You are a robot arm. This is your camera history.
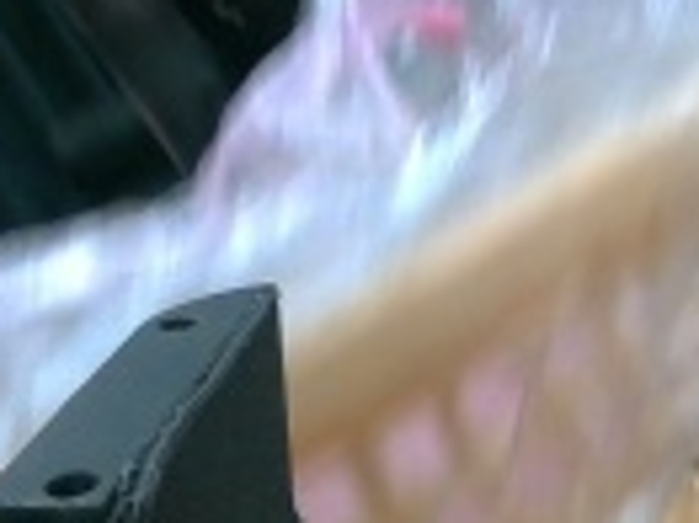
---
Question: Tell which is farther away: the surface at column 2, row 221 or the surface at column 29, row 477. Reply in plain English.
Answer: Probably the surface at column 2, row 221.

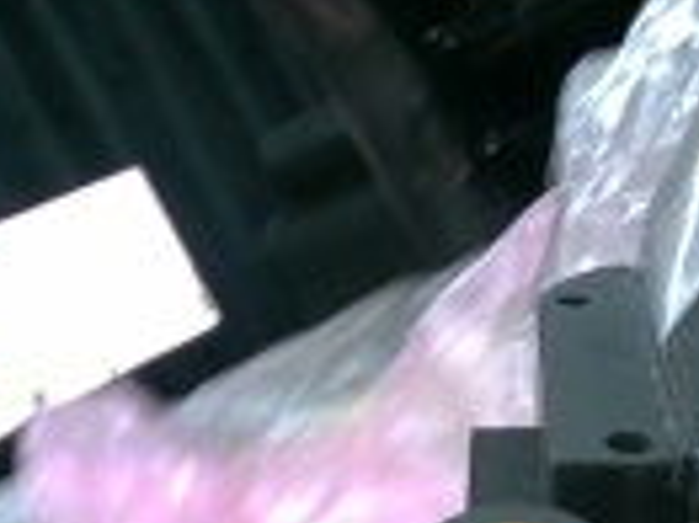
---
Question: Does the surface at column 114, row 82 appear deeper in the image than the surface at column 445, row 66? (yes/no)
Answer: Yes.

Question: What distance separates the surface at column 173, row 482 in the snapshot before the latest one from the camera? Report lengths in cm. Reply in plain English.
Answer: Maybe 8.0 cm.

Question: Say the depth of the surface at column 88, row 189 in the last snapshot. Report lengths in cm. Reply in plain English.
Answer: 222.7 cm.

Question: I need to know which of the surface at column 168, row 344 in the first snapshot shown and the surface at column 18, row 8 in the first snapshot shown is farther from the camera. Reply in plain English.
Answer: I'd go with the surface at column 18, row 8 in the first snapshot shown.

